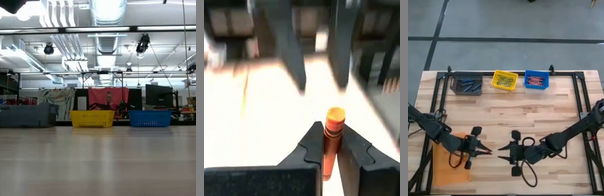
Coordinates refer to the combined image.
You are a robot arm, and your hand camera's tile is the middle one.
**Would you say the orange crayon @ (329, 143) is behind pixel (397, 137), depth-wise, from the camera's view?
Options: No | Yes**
No

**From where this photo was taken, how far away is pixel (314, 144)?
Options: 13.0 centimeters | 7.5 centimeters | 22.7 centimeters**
7.5 centimeters

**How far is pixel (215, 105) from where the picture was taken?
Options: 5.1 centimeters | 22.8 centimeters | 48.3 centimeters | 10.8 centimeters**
48.3 centimeters

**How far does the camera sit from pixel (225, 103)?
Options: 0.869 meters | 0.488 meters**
0.488 meters

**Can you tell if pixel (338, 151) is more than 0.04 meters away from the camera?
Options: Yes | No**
Yes

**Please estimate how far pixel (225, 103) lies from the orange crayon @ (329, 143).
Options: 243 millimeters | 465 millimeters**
465 millimeters

